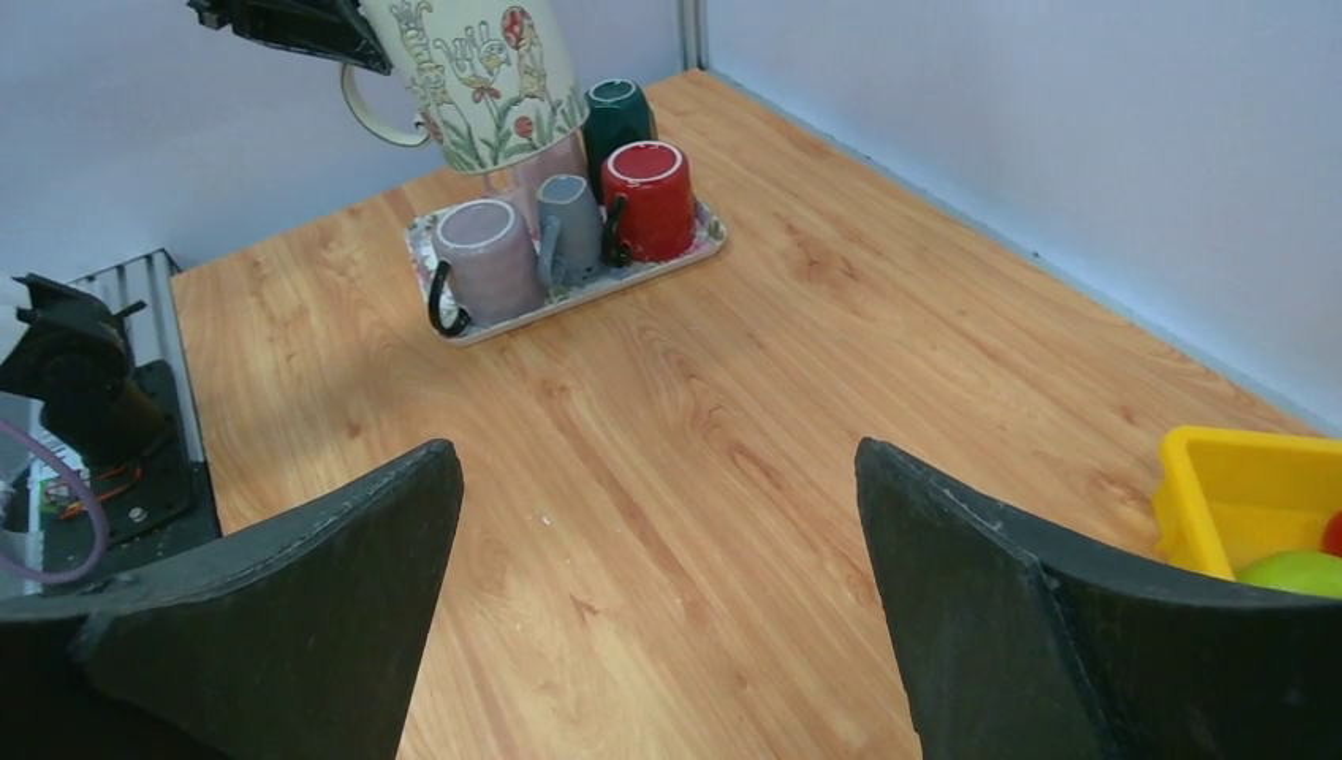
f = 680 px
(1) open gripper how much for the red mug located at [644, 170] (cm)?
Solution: 8.7 cm, roughly.
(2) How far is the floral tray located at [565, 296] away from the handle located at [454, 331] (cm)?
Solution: I get 10.7 cm.
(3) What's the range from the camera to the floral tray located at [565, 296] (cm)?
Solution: Roughly 64.5 cm.
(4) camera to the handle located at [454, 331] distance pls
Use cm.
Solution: It's 61.9 cm away.
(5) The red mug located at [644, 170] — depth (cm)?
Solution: Maybe 62.9 cm.
